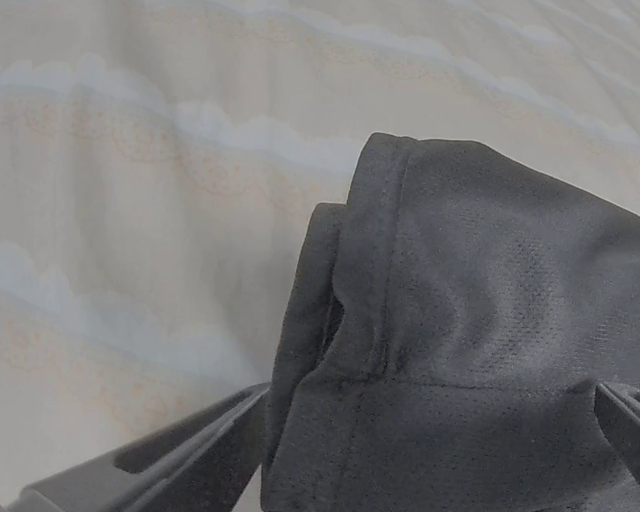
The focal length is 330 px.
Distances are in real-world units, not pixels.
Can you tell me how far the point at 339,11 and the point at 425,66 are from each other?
55mm

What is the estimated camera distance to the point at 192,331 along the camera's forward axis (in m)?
0.10

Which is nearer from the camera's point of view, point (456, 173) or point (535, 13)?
point (456, 173)

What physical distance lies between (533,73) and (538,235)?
12.4 cm

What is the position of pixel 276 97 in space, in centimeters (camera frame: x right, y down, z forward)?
(-2.0, -6.1, 12.8)

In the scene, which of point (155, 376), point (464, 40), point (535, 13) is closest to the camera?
point (155, 376)

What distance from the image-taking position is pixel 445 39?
0.15 metres

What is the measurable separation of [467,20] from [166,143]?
17.9 cm

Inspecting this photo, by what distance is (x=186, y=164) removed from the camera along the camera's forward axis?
115mm

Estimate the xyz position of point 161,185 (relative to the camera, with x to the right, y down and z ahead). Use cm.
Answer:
(-5.4, -2.2, 11.2)

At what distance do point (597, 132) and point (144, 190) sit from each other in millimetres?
221

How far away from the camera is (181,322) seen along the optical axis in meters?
0.10

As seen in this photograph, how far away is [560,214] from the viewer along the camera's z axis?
10.0cm

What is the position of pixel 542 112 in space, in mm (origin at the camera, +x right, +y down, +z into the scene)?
(113, -77, 139)

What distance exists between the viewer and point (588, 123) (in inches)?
5.54

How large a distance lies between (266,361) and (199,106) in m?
0.09

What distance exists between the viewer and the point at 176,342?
0.10 meters

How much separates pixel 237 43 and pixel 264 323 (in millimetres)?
119

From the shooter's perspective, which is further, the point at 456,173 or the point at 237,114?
the point at 237,114

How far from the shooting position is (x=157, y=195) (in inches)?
4.36

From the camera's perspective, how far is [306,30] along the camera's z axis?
143 millimetres

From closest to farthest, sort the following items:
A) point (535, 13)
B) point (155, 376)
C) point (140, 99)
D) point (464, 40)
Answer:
point (155, 376) < point (140, 99) < point (464, 40) < point (535, 13)
